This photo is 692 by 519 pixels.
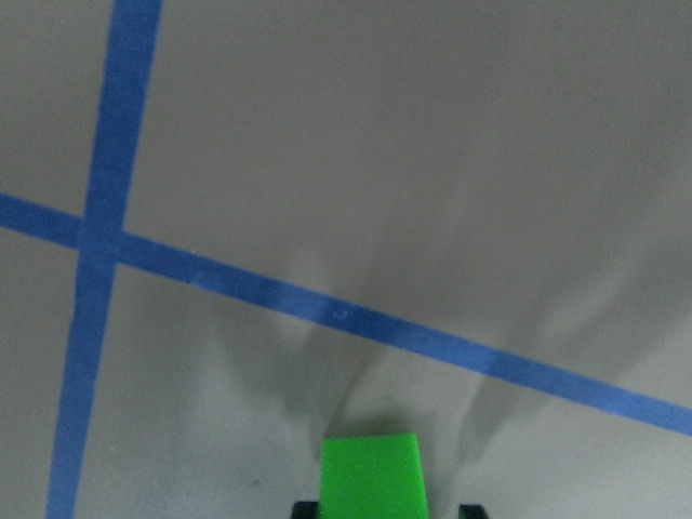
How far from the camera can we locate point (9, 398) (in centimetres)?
15.7

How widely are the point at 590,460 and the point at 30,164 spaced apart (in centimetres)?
19.1

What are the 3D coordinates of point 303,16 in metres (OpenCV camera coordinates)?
(-0.009, -0.051, 0.105)

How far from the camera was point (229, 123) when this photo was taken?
0.382 feet

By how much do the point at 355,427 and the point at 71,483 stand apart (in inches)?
4.09

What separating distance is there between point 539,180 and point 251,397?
10.5cm

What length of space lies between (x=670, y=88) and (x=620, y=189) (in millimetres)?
25

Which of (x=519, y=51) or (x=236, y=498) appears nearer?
(x=519, y=51)

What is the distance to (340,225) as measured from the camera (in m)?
0.129

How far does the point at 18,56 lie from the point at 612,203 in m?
0.143

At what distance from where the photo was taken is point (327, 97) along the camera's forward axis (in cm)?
11.3

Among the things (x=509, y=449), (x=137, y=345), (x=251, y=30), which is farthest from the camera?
(x=509, y=449)

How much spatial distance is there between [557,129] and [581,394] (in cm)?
8.6

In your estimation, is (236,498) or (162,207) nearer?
(162,207)

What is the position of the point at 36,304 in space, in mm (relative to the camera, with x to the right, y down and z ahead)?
(-88, 13, 140)

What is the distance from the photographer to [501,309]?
14.1cm

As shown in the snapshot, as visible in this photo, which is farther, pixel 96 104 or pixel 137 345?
pixel 137 345

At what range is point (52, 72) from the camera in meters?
0.111

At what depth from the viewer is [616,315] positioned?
5.58 inches

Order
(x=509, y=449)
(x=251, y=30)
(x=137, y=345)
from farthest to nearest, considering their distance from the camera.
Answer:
(x=509, y=449) → (x=137, y=345) → (x=251, y=30)

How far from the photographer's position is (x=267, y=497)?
0.590 ft

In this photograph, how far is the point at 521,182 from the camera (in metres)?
0.123

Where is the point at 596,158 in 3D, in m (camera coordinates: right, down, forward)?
(0.060, -0.024, 0.120)
